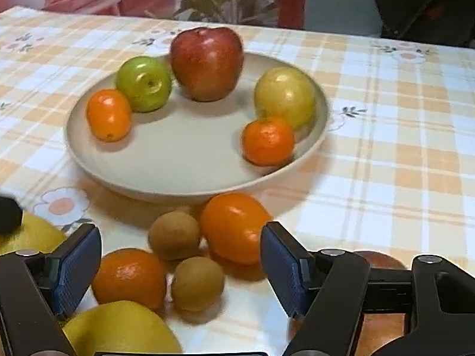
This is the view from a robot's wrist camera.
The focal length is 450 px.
what sideways direction should the green apple at <143, 78> move in to be centred in the image horizontally?
Answer:
right
For moving the yellow fruit at <285, 94> to the pale round plate at <179, 153>, state the direction in the image: up or down.
Answer:
down
Would a person carrying the pale round plate at <179, 153> over to the yellow fruit at <285, 94> have to move it toward the right or the left side of the photo?
Answer:
right
If the red apple at <206, 56> marks the destination, how far should the pale round plate at <179, 153> travel left/right, up/down and forward/back as the camera sees it? (Unit: inches) Round it. Count left and up and forward as positive.
Answer:
-1, 3, 1
Does the red apple at <206, 56> stay within the width that fits between gripper fingers opened to 0.91 inches?
Answer:
No.
In terms of width, is the green apple at <143, 78> smaller than 0.8 inches?
Answer:
No.
From the green apple at <143, 78>, is the pale round plate at <179, 153> down or up in the frame?
Answer:
down
